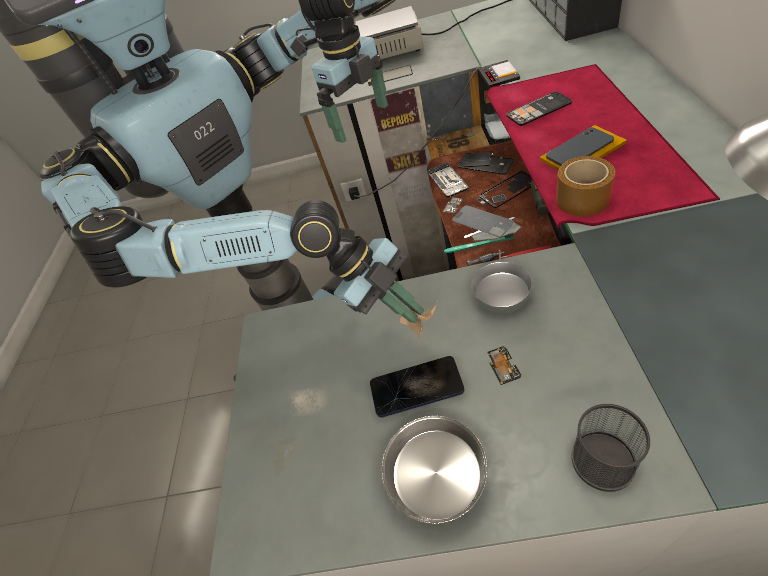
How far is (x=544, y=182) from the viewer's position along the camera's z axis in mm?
1041

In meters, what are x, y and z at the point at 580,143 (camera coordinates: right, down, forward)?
(0.453, -0.333, 1.070)

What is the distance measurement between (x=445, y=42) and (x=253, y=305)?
142.7 cm

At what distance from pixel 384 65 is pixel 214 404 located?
1485 mm

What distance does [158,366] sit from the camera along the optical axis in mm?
2149

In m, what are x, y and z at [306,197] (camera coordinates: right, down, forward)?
(-0.458, -0.535, 2.743)

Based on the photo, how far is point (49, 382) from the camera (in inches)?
87.97

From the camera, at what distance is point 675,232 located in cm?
87.7

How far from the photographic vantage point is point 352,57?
75.5 centimetres

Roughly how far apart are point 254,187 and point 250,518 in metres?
2.51

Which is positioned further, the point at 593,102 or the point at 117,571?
the point at 117,571

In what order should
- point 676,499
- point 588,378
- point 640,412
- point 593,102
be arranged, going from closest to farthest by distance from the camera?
1. point 676,499
2. point 640,412
3. point 588,378
4. point 593,102

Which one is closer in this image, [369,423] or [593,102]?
[369,423]

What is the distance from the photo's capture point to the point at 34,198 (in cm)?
273.5

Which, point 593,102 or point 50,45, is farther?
point 593,102

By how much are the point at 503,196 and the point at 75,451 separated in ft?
6.53

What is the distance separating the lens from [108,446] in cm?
192.7

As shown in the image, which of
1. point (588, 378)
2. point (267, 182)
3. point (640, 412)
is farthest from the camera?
point (267, 182)

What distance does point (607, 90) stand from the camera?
1213 millimetres

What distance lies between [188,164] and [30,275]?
7.439ft

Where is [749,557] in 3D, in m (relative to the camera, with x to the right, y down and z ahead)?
(0.718, 0.529, 0.911)

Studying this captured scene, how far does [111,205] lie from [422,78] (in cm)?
107.6

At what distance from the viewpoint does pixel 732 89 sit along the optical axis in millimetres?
1008
